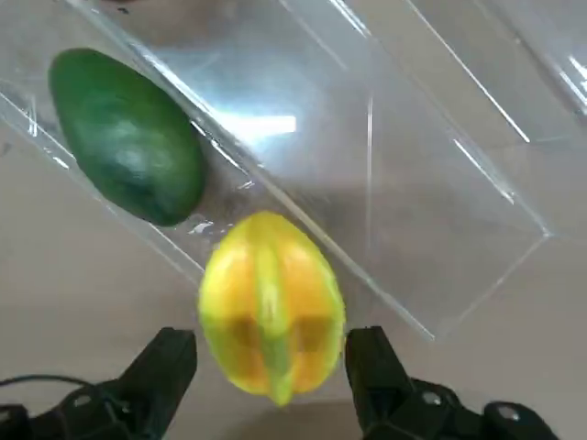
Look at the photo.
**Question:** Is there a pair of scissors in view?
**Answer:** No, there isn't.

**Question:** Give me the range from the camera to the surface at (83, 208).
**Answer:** 0.240 m

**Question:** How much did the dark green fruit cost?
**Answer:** Can't tell from the photo.

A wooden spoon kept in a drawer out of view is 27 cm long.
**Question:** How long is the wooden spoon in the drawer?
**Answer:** 27 cm

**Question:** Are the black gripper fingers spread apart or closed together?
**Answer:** The gripper fingers are spread apart.

